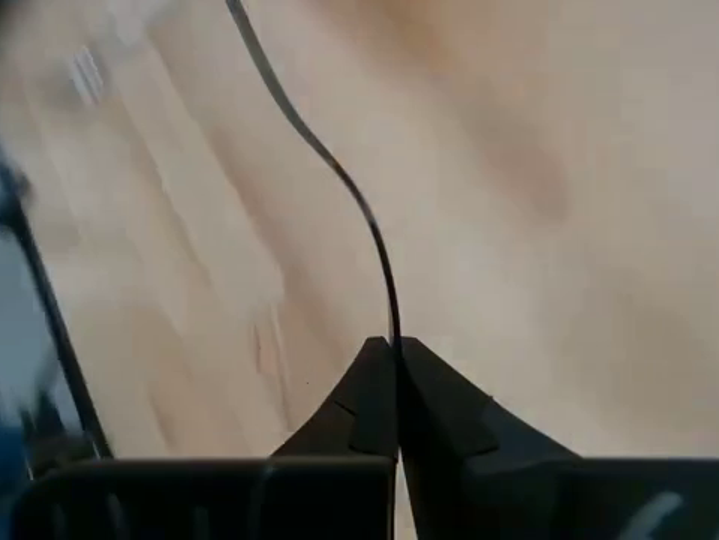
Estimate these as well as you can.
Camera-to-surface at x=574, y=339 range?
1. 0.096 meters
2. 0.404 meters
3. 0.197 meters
3.
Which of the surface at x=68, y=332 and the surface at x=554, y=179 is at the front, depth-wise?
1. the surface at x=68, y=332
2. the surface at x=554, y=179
2.
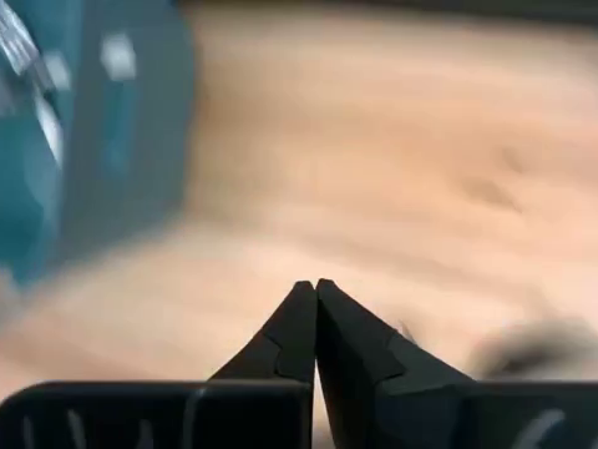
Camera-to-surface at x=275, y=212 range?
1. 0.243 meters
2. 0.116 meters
1.
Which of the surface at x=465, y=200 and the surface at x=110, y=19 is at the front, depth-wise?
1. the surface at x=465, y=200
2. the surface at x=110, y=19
1.
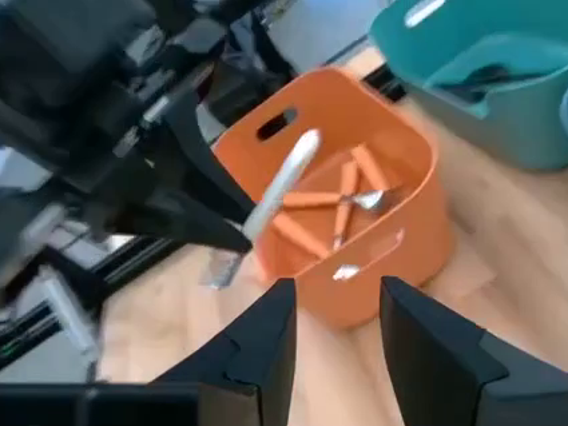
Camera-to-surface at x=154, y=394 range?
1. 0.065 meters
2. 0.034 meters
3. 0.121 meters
2.
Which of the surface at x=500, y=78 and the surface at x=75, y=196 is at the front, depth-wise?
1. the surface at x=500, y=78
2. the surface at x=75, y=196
2.
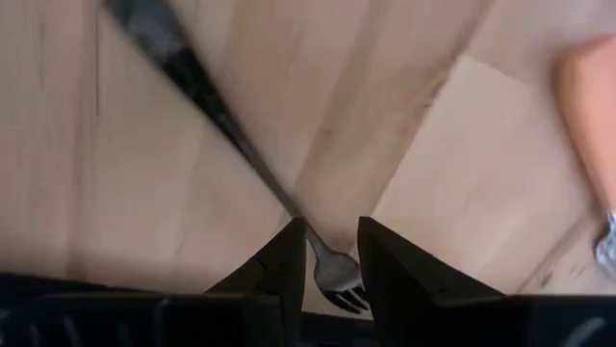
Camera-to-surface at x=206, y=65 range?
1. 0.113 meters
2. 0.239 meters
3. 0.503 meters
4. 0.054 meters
1.
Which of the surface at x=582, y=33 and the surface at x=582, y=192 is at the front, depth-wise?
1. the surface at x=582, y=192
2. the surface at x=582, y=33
2.
